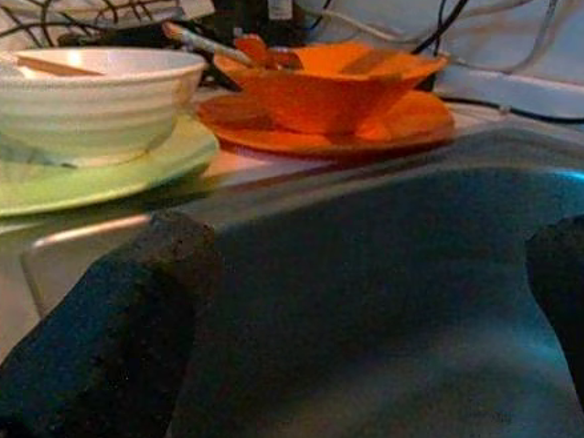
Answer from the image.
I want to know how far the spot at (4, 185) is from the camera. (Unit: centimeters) 34.2 centimeters
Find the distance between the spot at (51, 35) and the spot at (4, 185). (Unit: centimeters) 56.3 centimeters
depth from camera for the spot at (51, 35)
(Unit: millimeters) 811 millimeters
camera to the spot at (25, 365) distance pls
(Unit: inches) 2.5 inches
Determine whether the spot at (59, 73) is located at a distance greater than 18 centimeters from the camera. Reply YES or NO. YES
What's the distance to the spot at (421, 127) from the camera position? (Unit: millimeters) 447 millimeters
